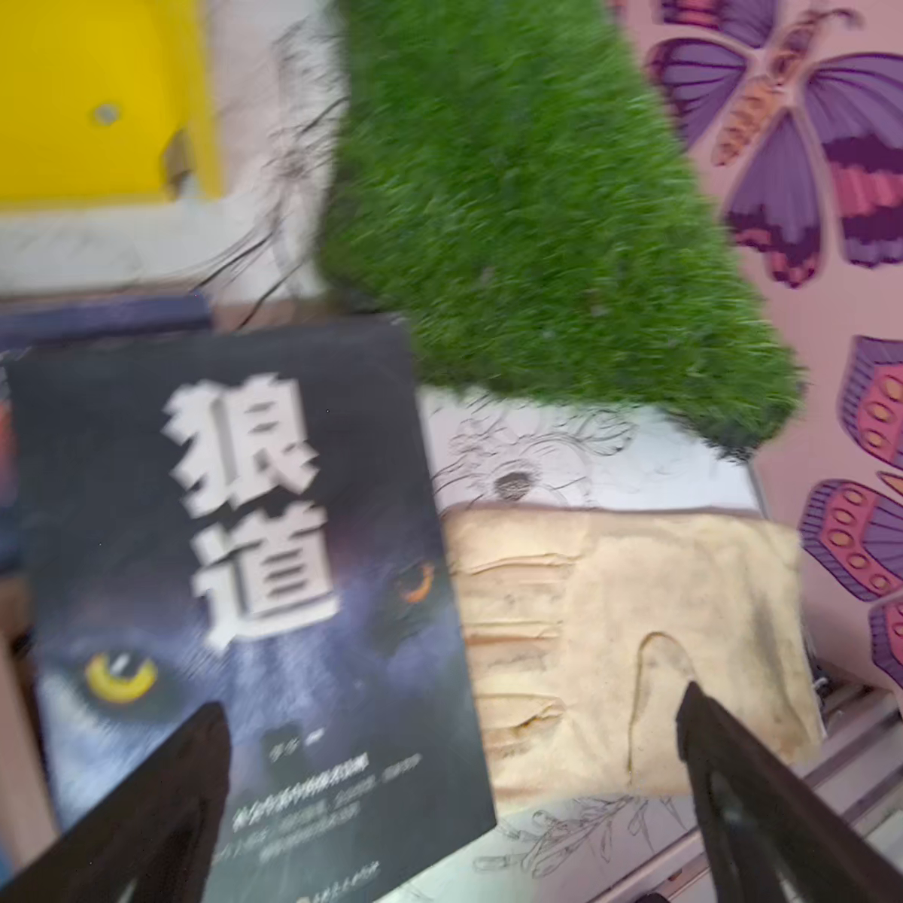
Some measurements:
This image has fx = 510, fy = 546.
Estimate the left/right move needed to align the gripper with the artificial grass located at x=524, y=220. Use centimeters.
Just about 3.2 centimeters right.
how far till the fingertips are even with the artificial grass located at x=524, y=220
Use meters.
0.228 meters from the fingertips.
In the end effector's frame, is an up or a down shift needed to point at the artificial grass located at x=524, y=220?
It's up.
